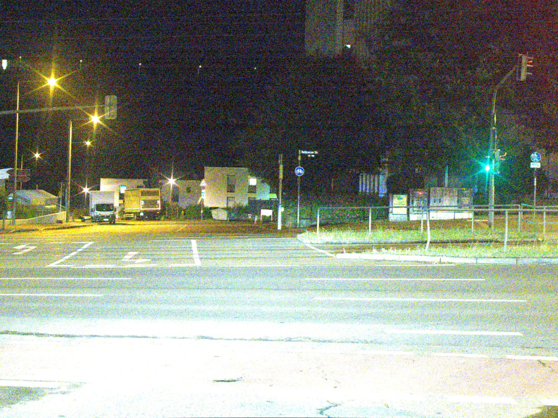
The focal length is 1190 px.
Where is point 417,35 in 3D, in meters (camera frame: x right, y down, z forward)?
(6.27, -7.76, 53.95)

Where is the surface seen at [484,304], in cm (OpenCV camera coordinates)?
(286, 132, 1665)

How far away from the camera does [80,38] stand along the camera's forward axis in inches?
1231

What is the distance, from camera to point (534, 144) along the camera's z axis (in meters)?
51.7

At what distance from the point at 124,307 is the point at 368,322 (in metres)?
3.32

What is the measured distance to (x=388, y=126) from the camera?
194ft

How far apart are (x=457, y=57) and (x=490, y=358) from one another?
43457 millimetres

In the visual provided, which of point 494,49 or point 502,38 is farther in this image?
point 502,38

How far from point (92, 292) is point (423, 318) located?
537cm

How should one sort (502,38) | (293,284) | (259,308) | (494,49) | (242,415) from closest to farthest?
(242,415) → (259,308) → (293,284) → (494,49) → (502,38)

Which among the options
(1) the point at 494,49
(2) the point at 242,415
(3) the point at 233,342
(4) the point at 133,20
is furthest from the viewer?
(1) the point at 494,49

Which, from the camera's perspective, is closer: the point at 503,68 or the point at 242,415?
the point at 242,415

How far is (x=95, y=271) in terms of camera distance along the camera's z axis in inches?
890

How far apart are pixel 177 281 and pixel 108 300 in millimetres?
3517

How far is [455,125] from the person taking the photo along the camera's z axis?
5116 centimetres

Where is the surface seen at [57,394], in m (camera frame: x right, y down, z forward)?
(-1.66, 1.38, 8.93)

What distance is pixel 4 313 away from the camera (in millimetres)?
14750

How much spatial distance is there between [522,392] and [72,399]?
3604mm

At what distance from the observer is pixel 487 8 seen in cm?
5193

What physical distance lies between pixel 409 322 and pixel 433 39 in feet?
134

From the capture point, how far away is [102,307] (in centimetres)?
1572

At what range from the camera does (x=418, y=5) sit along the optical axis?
53.0 m

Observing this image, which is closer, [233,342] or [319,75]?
[233,342]
